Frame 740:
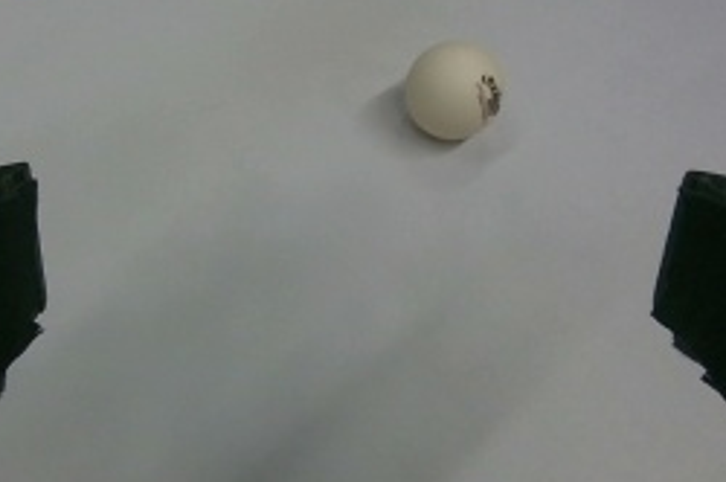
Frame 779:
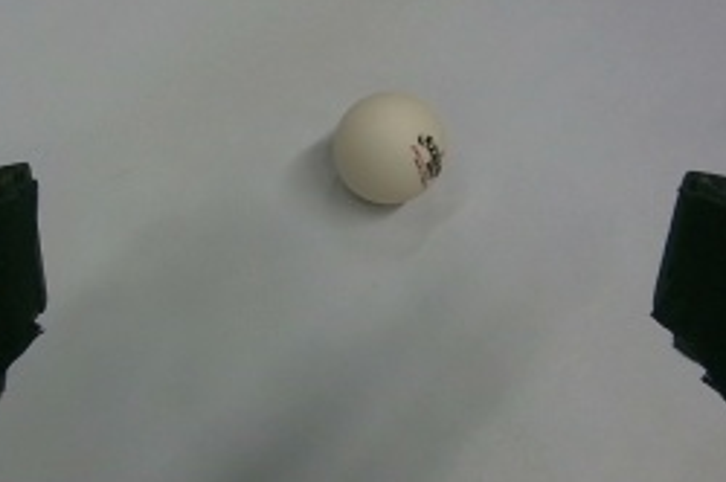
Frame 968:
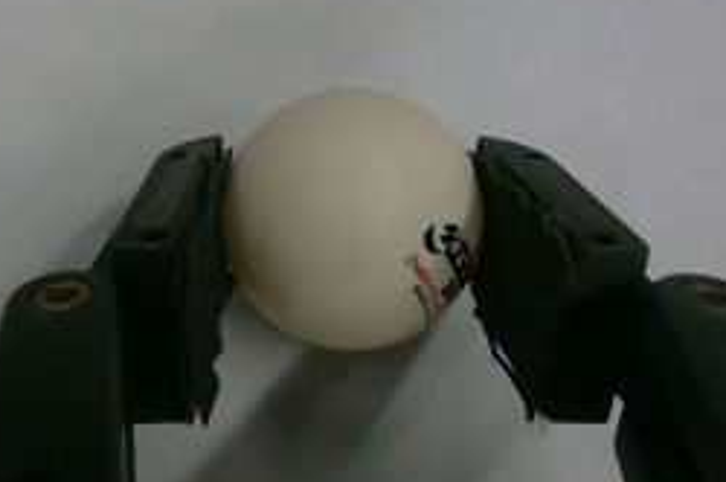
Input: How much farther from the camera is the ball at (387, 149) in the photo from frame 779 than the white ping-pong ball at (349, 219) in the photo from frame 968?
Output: 141mm
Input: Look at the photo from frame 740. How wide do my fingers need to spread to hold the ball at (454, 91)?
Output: roughly 37mm
